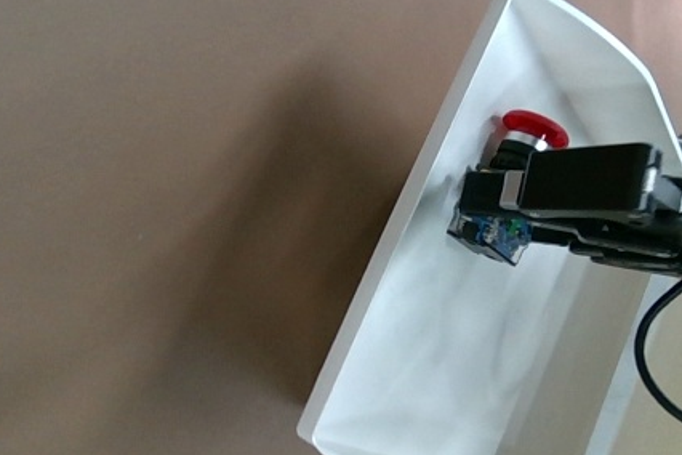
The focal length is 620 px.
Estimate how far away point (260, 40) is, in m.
0.384
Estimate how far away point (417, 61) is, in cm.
49.5
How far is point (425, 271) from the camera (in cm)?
33.9
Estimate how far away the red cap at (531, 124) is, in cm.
34.1
